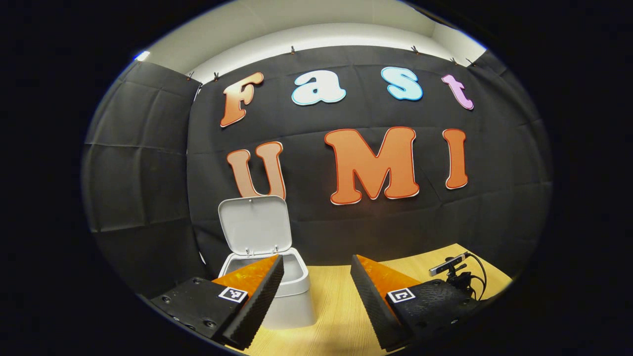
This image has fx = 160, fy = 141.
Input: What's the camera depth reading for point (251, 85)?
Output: 67.2cm.
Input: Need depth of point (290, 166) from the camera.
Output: 65.9cm.
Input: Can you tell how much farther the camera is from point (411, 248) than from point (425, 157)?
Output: 8.4cm.
